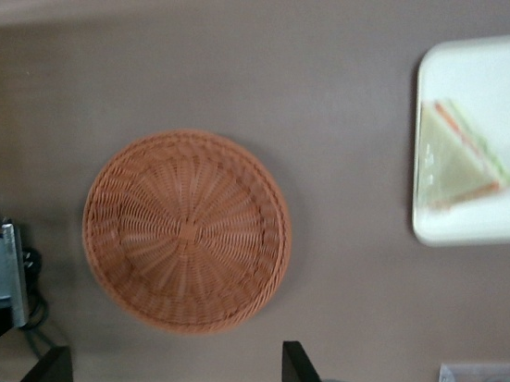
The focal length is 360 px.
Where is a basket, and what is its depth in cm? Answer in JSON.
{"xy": [186, 224], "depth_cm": 54.1}
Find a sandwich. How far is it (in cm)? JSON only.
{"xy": [460, 170], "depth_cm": 50.0}
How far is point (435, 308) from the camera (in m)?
0.552
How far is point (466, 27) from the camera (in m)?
0.461
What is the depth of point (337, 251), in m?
0.544
